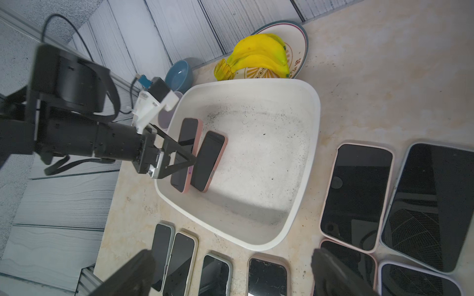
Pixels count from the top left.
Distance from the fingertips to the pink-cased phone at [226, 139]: 331 millimeters.
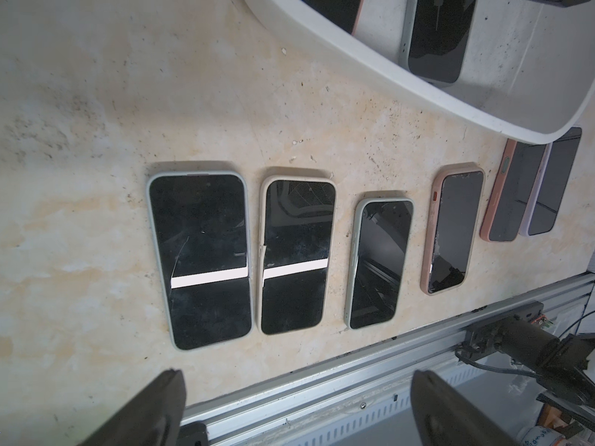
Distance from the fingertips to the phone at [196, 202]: 142 millimeters.
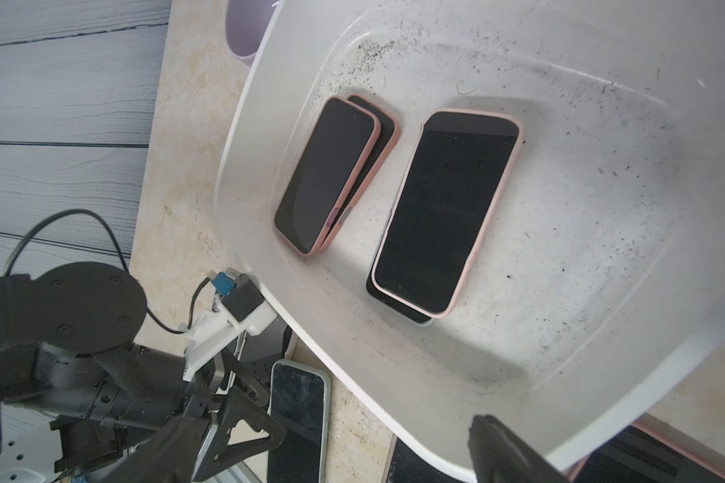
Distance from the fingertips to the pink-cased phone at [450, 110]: 238 millimeters.
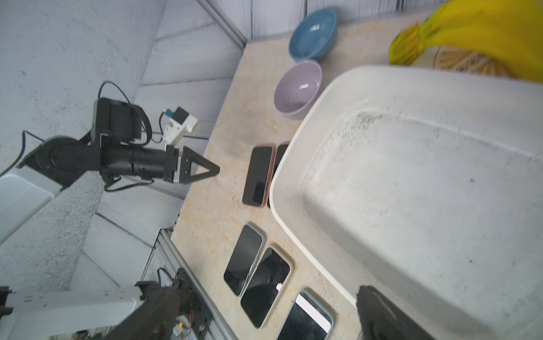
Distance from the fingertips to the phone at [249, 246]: 370 millimeters.
